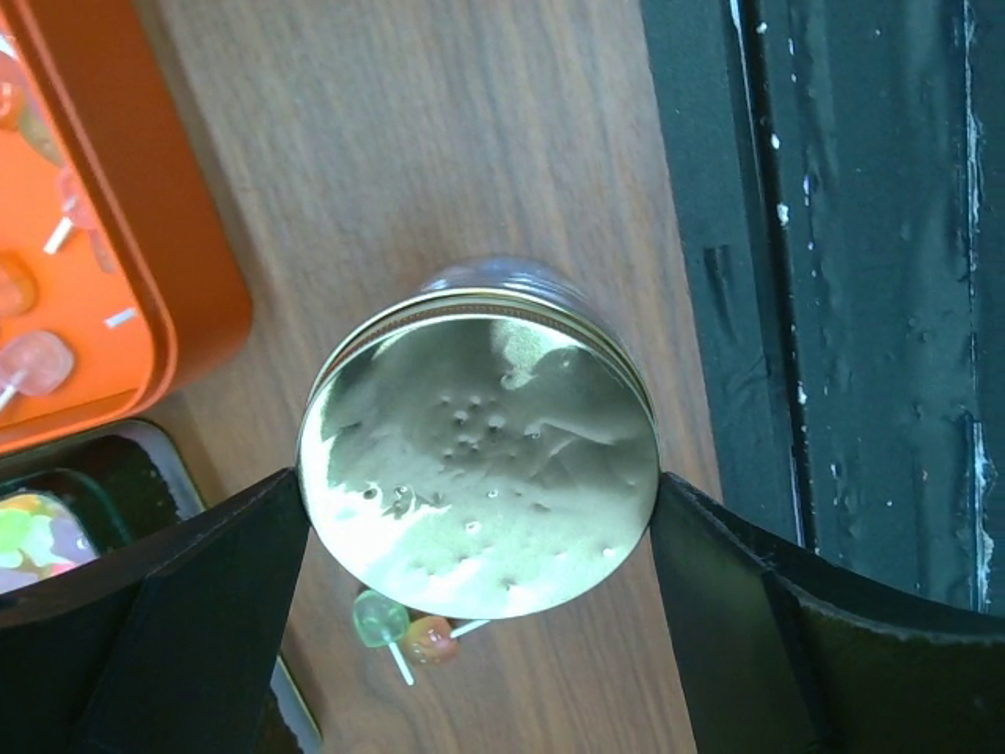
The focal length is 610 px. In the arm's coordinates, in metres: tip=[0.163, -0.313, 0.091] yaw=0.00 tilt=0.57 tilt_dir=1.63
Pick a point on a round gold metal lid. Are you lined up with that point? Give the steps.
Round gold metal lid: at (479, 456)
Going straight down, the gripper lands at: (478, 483)
Error right in the image ≈ 0.002 m
Error up in the image ≈ 0.015 m
Image right, in the arm's axes = (cos(yaw), sin(yaw)) = (cos(0.00), sin(0.00)) = (1.000, 0.000)
Image up, in the arm's axes = (-sin(yaw), cos(yaw)) = (0.000, 1.000)
Move = error right × image right + error up × image up = 0.002 × (1.000, 0.000) + 0.015 × (0.000, 1.000) = (0.002, 0.015) m
New position = tip + move = (0.163, -0.313) + (0.002, 0.015) = (0.165, -0.298) m
Length of the move = √(0.002² + 0.015²) = 0.015 m
Lined up (within 0.02 m)? 0.015 < 0.02, so yes
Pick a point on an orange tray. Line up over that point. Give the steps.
Orange tray: at (151, 321)
Going straight down, the gripper lands at: (478, 483)
Error right in the image ≈ -0.087 m
Error up in the image ≈ 0.035 m
Image right, in the arm's axes = (cos(yaw), sin(yaw)) = (cos(0.00), sin(0.00)) = (1.000, 0.000)
Image up, in the arm's axes = (-sin(yaw), cos(yaw)) = (0.000, 1.000)
Move = error right × image right + error up × image up = -0.087 × (1.000, 0.000) + 0.035 × (0.000, 1.000) = (-0.087, 0.035) m
New position = tip + move = (0.163, -0.313) + (-0.087, 0.035) = (0.076, -0.278) m
Length of the move = √((-0.087)² + 0.035²) = 0.094 m
Already lined up (within 0.02 m)? 0.094 ≥ 0.02, so no
